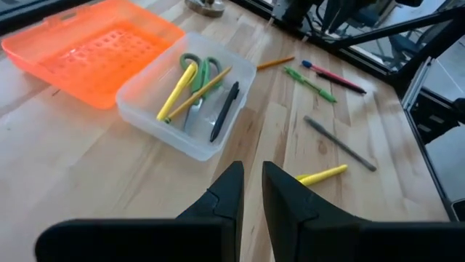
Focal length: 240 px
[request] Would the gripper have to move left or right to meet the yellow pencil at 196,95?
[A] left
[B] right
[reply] [A] left
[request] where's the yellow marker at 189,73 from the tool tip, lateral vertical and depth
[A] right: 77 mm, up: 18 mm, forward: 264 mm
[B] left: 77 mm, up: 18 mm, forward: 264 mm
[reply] [B] left: 77 mm, up: 18 mm, forward: 264 mm
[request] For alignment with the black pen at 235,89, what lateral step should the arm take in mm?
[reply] left: 10 mm
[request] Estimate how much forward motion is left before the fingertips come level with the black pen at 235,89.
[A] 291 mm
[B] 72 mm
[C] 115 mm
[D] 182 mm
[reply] [A] 291 mm
